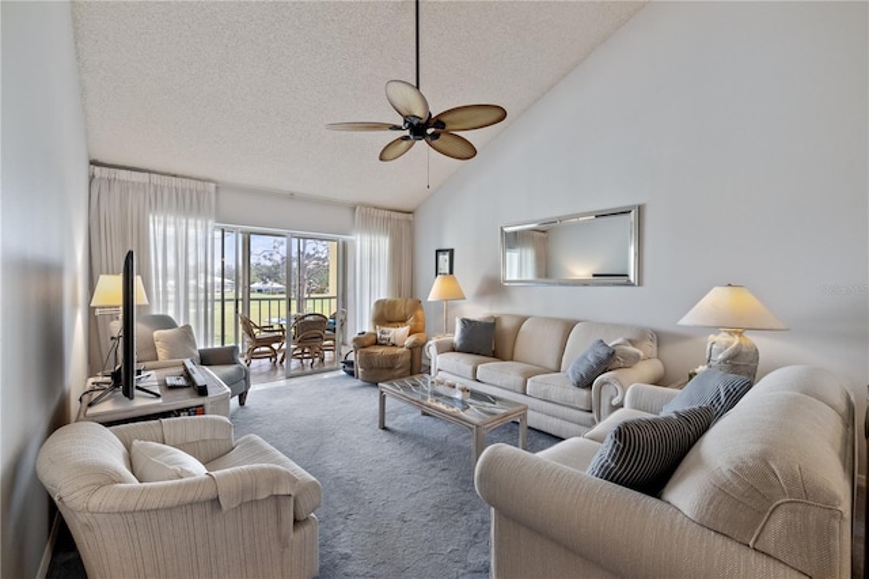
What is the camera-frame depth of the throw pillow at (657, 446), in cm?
116.7
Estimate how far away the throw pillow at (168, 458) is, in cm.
138.1
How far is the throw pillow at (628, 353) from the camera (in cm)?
295.5
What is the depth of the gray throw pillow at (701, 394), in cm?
173.5
